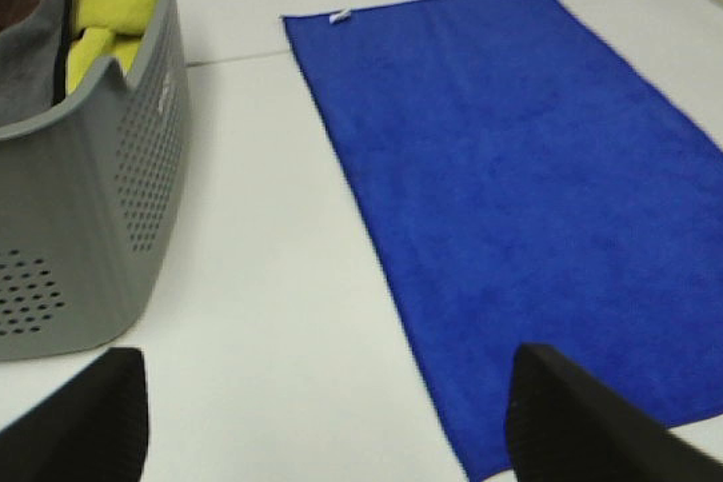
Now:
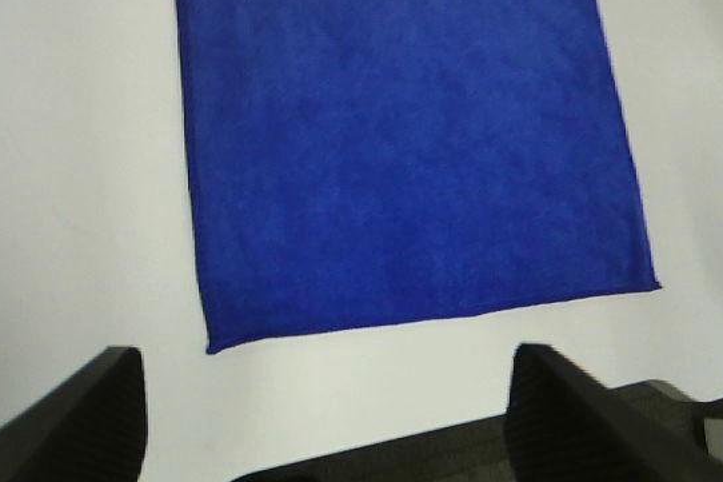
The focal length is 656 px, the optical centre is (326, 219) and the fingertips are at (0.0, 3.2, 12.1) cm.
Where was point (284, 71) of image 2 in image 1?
[464, 275]
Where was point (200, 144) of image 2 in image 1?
[418, 339]
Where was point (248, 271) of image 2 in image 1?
[482, 419]
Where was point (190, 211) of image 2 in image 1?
[425, 388]
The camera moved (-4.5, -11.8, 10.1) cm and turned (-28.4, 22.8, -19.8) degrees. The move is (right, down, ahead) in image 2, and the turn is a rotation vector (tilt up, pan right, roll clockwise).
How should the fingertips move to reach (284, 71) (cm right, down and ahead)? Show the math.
In image 1: (464, 275)
Lens distortion: small
Corrected for the turn = (464, 275) rotated by (28.4, -22.8, 19.8) degrees = (231, -64)
Shift in y = -64 - 71 = -135 px
Pixels from centre = -64 - 219 = -283 px
Depth = (focal length * move down - pixels from centre * move ahead) / shift = (656 * (-11.8) - (-283) * 10.1) / (-135) = (-7740.8 - (-2858.3)) / (-135) = -4882.5 / (-135) = 36.2 cm
Right of the camera = (x - centre x) * depth / focal length = (284 - 326) * 36.2 / 656 = -2.3 cm
Down from the camera = (y - centre y) * depth / focal length = (71 - 219) * 36.2 / 656 = -8.2 cm
From the fingertips = (right, down, depth) - fingertips = (-2.3, -8.2, 36.2) - (0.0, 3.2, 12.1) = (-2.3, -11.4, 24.1) cm
Between the fingers? no
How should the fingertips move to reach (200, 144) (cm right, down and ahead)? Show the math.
In image 1: (418, 339)
Lens distortion: small
Corrected for the turn = (418, 339) rotated by (28.4, -22.8, 19.8) degrees = (162, -16)
Shift in y = -16 - 144 = -160 px
Pixels from centre = -16 - 219 = -235 px
Depth = (focal length * move down - pixels from centre * move ahead) / shift = (656 * (-11.8) - (-235) * 10.1) / (-160) = (-7740.8 - (-2373.5)) / (-160) = -5367.3 / (-160) = 33.5 cm
Right of the camera = (x - centre x) * depth / focal length = (200 - 326) * 33.5 / 656 = -6.4 cm
Down from the camera = (y - centre y) * depth / focal length = (144 - 219) * 33.5 / 656 = -3.8 cm
From the fingertips = (right, down, depth) - fingertips = (-6.4, -3.8, 33.5) - (0.0, 3.2, 12.1) = (-6.4, -7.0, 21.4) cm
Between the fingers? no
